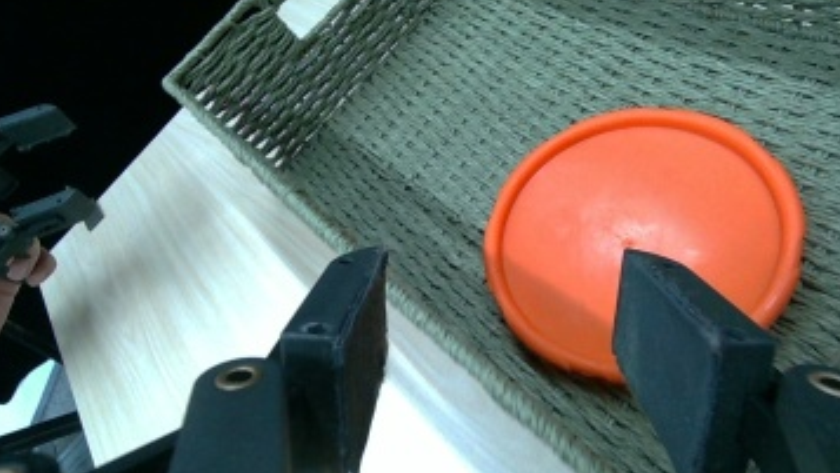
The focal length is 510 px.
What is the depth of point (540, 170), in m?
0.291
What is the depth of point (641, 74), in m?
0.318
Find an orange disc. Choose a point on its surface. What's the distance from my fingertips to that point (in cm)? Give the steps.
Where the fingertips would meet: pixel (491, 276), depth: about 11.2 cm
Orange disc: pixel (645, 231), depth: about 25.2 cm
Forward = object depth - fingertip depth = 25.2 - 11.2 = 14.0 cm
Right of the fingertips: about 8.7 cm
Down from the fingertips: about -1.4 cm
Distance = sqrt(forward^2 + right^2 + down^2) = sqrt(14.0^2 + 8.7^2 + (-1.4)^2) = 16.5 cm
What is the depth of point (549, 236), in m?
0.272
